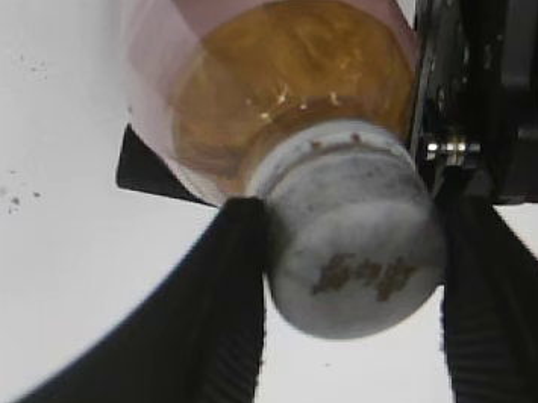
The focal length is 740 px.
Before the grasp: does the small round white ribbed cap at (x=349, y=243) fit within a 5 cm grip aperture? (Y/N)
Y.
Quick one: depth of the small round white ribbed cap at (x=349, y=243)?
I'd say 0.11 m.
